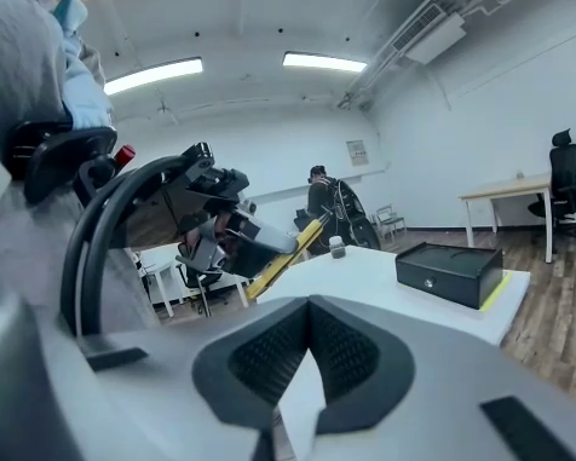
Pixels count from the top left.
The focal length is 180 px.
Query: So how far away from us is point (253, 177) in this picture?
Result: The z-distance from the camera to point (253, 177) is 2.83m.
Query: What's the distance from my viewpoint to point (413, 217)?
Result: The z-distance from the camera to point (413, 217) is 3.02m.
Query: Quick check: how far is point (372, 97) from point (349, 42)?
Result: Point (372, 97) and point (349, 42) are 1.43m apart.
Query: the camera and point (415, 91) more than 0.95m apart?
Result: Yep
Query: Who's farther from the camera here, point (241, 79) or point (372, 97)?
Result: Measured from the camera, the farther of point (241, 79) and point (372, 97) is point (372, 97).
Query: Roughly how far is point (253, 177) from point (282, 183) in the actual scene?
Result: The 3D distance between point (253, 177) and point (282, 183) comes to 0.48m.
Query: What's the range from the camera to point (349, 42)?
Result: The z-distance from the camera to point (349, 42) is 1.70m.
